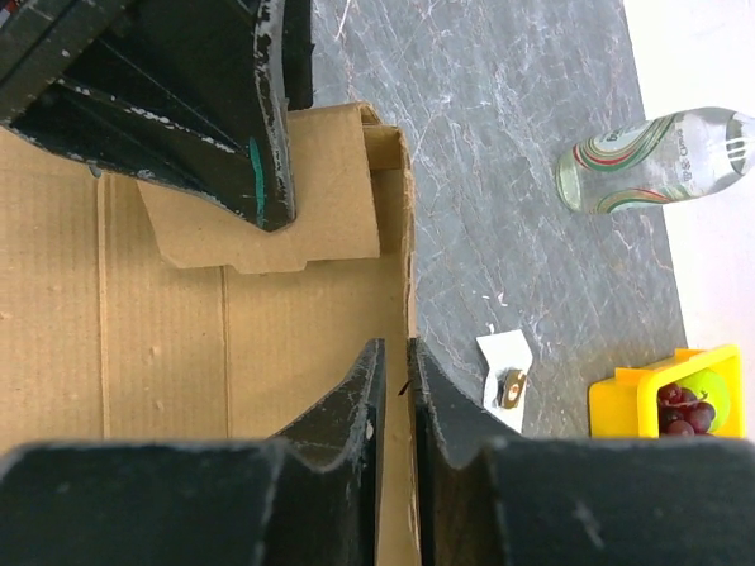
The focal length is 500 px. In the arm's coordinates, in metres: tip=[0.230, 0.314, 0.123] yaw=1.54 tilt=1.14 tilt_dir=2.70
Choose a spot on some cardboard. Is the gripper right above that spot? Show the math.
Cardboard: at (128, 345)
Spot straight below the gripper: (267, 350)
Gap right in the image ≈ -0.049 m
Gap up in the image ≈ 0.003 m
Image right, in the arm's axes = (cos(yaw), sin(yaw)) = (cos(1.54), sin(1.54)) = (0.031, 1.000)
Image up, in the arm's axes = (-sin(yaw), cos(yaw)) = (-1.000, 0.031)
Move = gap right * image right + gap up * image up = -0.049 * (0.031, 1.000) + 0.003 * (-1.000, 0.031) = (-0.005, -0.049) m
New position = tip + move = (0.230, 0.314) + (-0.005, -0.049) = (0.225, 0.265) m
Length of the move = sqrt((-0.005)^2 + (-0.049)^2) = 0.049 m
Lined up (within 0.02 m)? 0.049 >= 0.02, so no
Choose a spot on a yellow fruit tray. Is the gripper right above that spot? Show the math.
Yellow fruit tray: at (623, 408)
Spot straight below the gripper: (267, 350)
Gap right in the image ≈ 0.318 m
Gap up in the image ≈ -0.052 m
Image right, in the arm's axes = (cos(yaw), sin(yaw)) = (cos(1.54), sin(1.54)) = (0.031, 1.000)
Image up, in the arm's axes = (-sin(yaw), cos(yaw)) = (-1.000, 0.031)
Move = gap right * image right + gap up * image up = 0.318 * (0.031, 1.000) + (-0.052) * (-1.000, 0.031) = (0.062, 0.316) m
New position = tip + move = (0.230, 0.314) + (0.062, 0.316) = (0.292, 0.630) m
Length of the move = sqrt(0.062^2 + 0.316^2) = 0.322 m
Lined up (within 0.02 m)? 0.322 >= 0.02, so no
